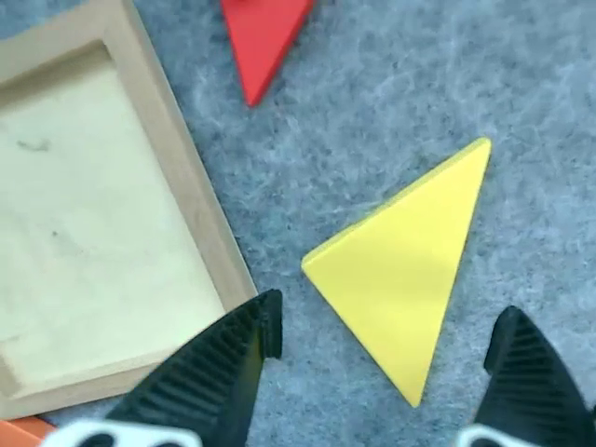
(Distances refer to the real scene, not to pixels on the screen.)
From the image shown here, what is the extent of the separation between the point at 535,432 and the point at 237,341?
0.206 feet

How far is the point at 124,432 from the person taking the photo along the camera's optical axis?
0.235 ft

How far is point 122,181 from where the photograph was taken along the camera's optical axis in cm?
13.8

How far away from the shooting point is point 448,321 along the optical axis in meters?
0.145

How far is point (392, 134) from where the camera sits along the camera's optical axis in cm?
12.6

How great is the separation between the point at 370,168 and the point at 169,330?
0.310 ft

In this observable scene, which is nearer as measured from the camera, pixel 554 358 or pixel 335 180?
pixel 554 358

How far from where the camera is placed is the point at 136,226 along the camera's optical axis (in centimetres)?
14.3

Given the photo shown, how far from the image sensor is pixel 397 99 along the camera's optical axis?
0.402 ft

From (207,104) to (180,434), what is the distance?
0.302 feet

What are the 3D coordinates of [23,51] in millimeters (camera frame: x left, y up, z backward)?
(82, 50, -121)

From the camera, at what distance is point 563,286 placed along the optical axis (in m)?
0.137

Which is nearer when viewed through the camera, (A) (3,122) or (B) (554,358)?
(B) (554,358)

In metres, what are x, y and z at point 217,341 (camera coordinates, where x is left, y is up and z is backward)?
(0.021, -0.027, -0.098)

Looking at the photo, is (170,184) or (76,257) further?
(76,257)

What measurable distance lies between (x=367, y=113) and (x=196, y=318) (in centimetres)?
9.3

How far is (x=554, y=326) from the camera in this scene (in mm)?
141

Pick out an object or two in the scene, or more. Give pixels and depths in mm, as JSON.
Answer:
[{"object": "red triangle", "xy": [264, 33], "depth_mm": 112}, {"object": "yellow triangle", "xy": [405, 266], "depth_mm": 132}]
